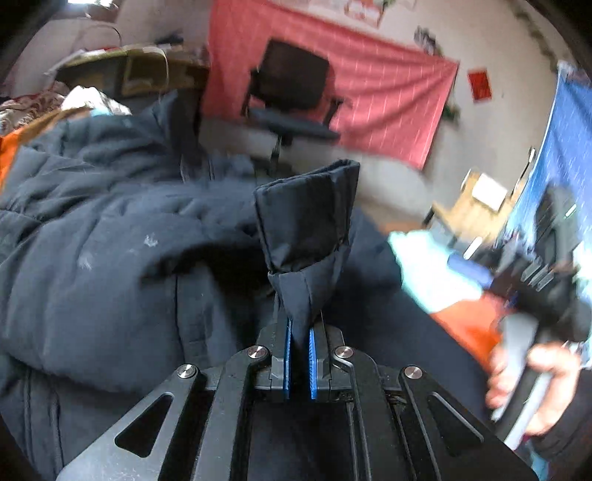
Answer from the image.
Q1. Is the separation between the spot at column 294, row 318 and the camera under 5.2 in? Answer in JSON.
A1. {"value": true}

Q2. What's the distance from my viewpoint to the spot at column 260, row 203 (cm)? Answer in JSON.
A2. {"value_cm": 9.3}

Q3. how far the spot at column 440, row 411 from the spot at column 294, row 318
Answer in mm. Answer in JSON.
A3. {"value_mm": 72}

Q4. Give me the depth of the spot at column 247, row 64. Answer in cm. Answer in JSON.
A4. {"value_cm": 107.8}

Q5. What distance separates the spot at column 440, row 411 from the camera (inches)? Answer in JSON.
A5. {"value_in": 1.8}

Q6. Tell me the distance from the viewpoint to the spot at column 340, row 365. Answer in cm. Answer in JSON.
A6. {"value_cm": 7.4}

